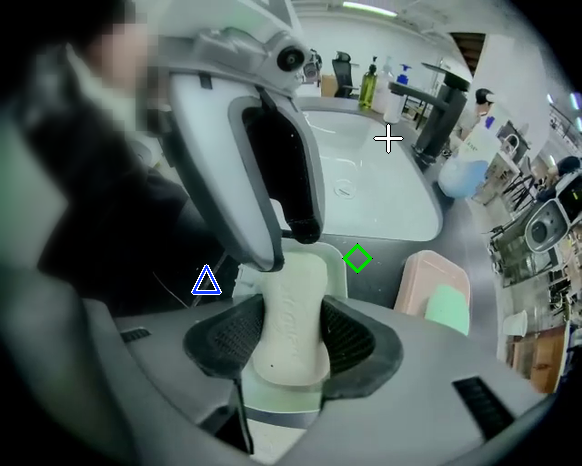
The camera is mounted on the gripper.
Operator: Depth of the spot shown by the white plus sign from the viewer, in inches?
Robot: 10.0 inches.
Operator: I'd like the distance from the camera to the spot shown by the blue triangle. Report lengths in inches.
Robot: 5.0 inches.
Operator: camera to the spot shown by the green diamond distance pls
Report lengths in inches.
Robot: 5.1 inches.
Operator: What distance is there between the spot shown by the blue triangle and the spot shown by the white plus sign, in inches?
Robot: 17.1 inches.
